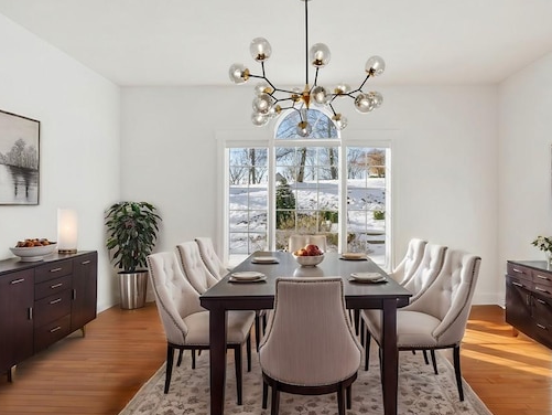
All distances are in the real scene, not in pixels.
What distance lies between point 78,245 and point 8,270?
186cm

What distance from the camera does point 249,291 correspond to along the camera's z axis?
2282mm

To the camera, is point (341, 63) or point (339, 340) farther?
point (341, 63)

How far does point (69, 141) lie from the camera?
15.0ft

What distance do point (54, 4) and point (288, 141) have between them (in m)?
2.98

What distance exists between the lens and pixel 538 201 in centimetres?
421

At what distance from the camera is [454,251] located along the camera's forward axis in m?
2.75

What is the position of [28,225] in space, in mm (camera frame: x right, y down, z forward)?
(-2336, 176, 3884)

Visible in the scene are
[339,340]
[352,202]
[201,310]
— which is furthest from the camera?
[352,202]

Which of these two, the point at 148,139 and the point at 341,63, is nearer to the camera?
the point at 341,63

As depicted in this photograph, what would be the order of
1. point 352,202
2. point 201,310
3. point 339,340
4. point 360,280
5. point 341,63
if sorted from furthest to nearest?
point 352,202 > point 341,63 > point 201,310 > point 360,280 > point 339,340

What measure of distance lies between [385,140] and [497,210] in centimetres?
180

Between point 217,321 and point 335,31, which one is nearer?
point 217,321

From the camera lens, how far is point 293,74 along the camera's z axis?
488 cm

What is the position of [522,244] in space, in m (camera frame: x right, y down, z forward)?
(2.99, 0.45, 4.50)

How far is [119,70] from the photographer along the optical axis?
4909 millimetres

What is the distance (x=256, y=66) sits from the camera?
15.2 feet

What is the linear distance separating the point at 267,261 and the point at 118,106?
349 cm

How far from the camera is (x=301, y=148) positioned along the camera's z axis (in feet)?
18.0

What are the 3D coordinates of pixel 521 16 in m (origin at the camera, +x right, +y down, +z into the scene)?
(2.10, -1.64, 3.22)

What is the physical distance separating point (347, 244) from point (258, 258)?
6.89 feet

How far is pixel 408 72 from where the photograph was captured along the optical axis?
15.4 feet

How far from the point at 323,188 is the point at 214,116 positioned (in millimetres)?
1803
